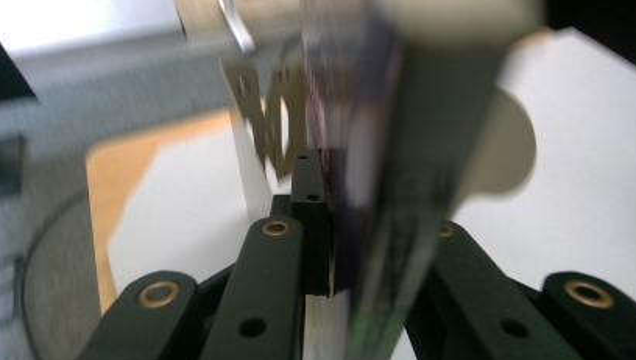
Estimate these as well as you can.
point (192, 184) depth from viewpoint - 36.5 centimetres
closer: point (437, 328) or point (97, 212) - point (437, 328)
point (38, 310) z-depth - 88.2 centimetres
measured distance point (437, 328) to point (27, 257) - 126.6 centimetres
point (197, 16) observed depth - 178.2 centimetres
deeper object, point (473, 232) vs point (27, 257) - point (27, 257)
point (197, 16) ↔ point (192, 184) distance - 173.7 centimetres
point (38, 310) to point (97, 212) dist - 79.2 centimetres
